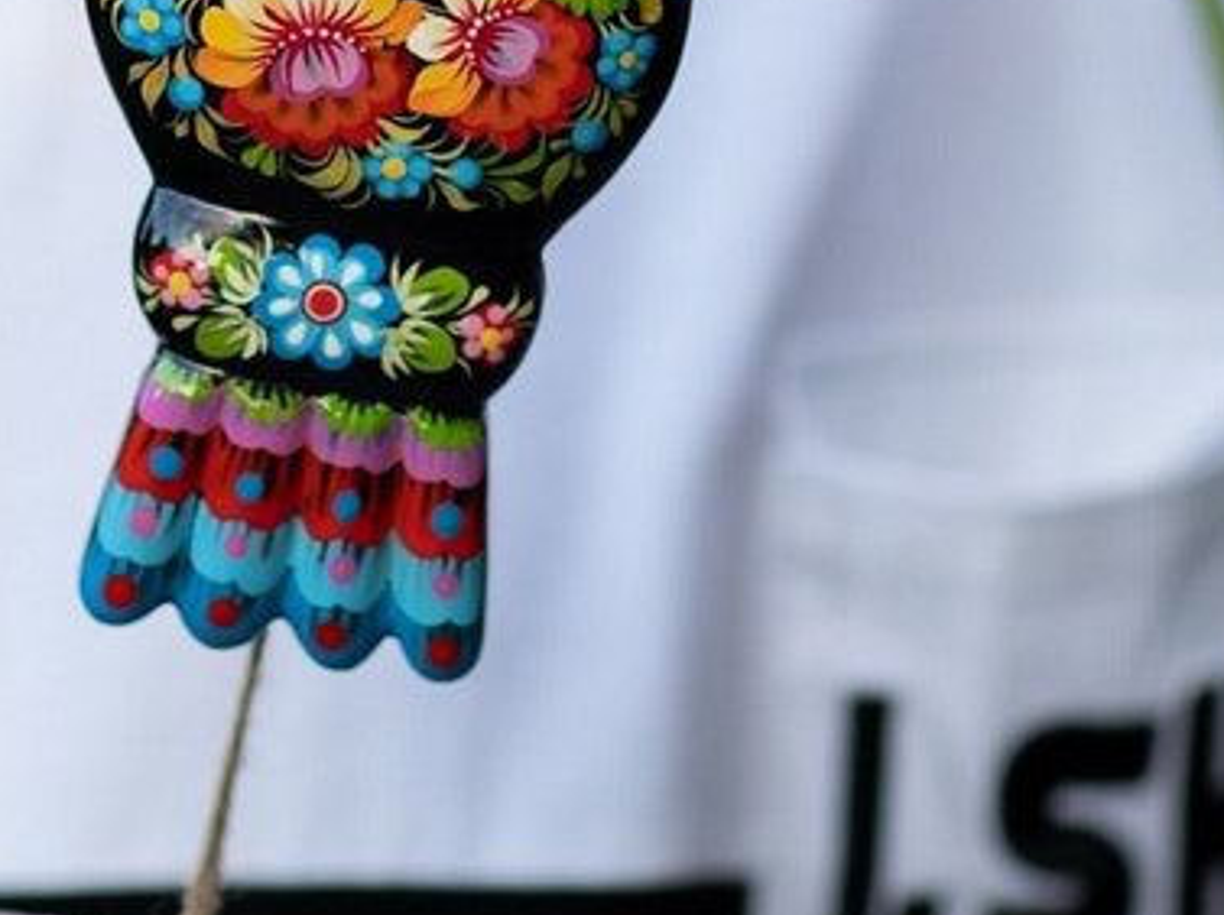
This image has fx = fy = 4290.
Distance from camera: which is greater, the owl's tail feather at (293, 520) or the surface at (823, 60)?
The surface at (823, 60)

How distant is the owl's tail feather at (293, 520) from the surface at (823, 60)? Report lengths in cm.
25.1 cm

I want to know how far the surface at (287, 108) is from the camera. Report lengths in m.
0.683 m

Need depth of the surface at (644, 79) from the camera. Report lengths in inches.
27.0 in

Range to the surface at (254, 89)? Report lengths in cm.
68.2 cm

